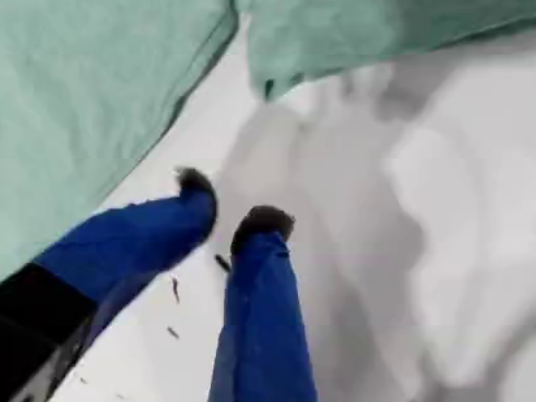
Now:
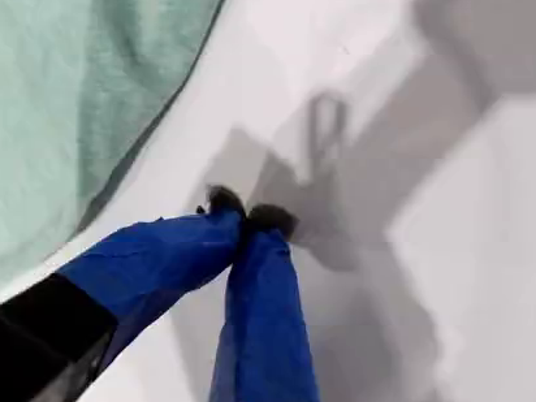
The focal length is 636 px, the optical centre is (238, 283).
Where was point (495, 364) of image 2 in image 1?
[451, 298]
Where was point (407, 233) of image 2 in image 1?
[364, 218]
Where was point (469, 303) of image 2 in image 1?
[421, 258]
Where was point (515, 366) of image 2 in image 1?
[466, 295]
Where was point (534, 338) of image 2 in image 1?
[472, 271]
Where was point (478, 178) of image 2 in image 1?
[402, 166]
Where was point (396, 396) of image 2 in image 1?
[387, 343]
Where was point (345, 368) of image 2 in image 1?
[344, 332]
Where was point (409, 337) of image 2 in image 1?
[385, 295]
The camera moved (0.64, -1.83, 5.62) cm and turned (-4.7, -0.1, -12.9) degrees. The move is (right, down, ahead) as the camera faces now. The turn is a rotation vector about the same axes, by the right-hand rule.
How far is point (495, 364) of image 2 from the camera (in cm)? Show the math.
Match in image 1: (451, 298)
Lens distortion: small
Without the rotation = (451, 298) rotated by (4.7, 0.1, 12.9) degrees = (449, 294)
Shift in y = 294 − 364 = -70 px
Pixels from centre = 294 − 283 = 11 px
Depth = (focal length × move down − pixels from centre × move ahead) / shift = (636 × (-1.83) − 11 × 5.62) / (-70) = (-1163.88 − 61.82) / (-70) = -1225.7 / (-70) = 17.5 cm
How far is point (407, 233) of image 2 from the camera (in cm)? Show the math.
Match in image 1: (364, 218)
Lens distortion: small
Without the rotation = (364, 218) rotated by (4.7, 0.1, 12.9) degrees = (384, 196)
Shift in y = 196 − 233 = -37 px
Pixels from centre = 196 − 283 = -87 px
Depth = (focal length × move down − pixels from centre × move ahead) / shift = (636 × (-1.83) − (-87) × 5.62) / (-37) = (-1163.88 − (-488.94)) / (-37) = -674.94 / (-37) = 18.2 cm
